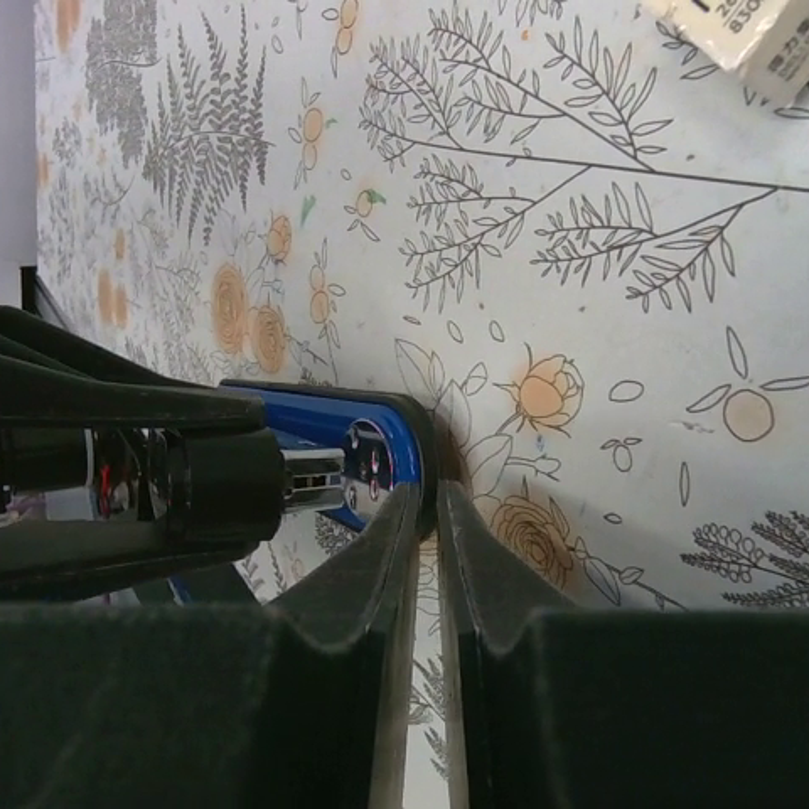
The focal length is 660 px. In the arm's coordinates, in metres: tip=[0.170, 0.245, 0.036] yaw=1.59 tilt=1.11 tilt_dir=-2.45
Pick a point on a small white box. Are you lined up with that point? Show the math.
Small white box: pixel (772, 42)
Where the gripper would land if it went straight down: (430, 496)
Gap right in the image ≈ 0.070 m
Gap up in the image ≈ 0.077 m
Image right, in the arm's axes = (cos(yaw), sin(yaw)) = (cos(1.59), sin(1.59)) = (-0.019, 1.000)
Image up, in the arm's axes = (-sin(yaw), cos(yaw)) = (-1.000, -0.019)
Move = gap right * image right + gap up * image up = 0.070 * (-0.019, 1.000) + 0.077 * (-1.000, -0.019) = (-0.078, 0.069) m
Goal = tip + move = (0.170, 0.245) + (-0.078, 0.069) = (0.092, 0.314) m
Distance to move = sqrt((-0.078)^2 + 0.069^2) = 0.104 m
Lined up (within 0.02 m)? 0.104 >= 0.02, so no
